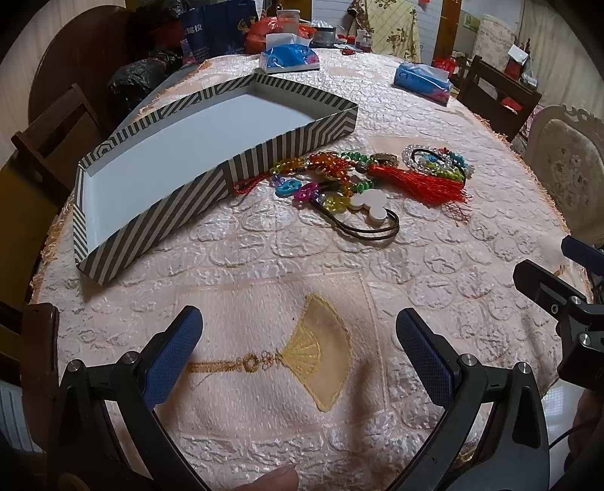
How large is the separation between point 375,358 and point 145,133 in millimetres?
394

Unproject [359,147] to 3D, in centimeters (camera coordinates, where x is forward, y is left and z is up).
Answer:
(24.2, -6.9, 11.4)

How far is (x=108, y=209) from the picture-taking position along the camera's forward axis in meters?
0.196

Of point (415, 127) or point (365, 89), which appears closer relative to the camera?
point (415, 127)

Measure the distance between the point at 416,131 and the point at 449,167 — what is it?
0.095m

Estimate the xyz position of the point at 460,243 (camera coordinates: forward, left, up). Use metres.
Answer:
(0.172, -0.145, 0.003)

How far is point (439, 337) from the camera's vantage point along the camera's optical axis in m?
0.080

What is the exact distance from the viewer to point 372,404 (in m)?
0.110

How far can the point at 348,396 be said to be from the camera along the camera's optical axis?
0.374ft

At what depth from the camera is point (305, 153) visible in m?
0.233

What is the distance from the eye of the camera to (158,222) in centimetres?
15.8

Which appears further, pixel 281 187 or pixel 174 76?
pixel 174 76

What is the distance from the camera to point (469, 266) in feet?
0.521

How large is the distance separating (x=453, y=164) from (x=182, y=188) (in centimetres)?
29.4

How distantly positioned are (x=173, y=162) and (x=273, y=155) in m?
0.129

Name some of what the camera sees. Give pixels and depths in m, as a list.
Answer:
- striped box [181, 204]: 0.165 m

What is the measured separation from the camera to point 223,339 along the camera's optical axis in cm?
13.4
